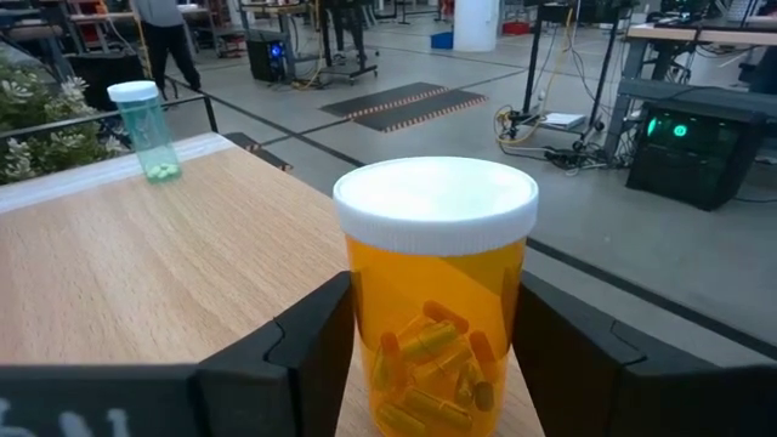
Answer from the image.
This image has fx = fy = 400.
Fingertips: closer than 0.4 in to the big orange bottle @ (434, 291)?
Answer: no
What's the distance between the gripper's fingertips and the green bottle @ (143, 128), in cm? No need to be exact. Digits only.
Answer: 24
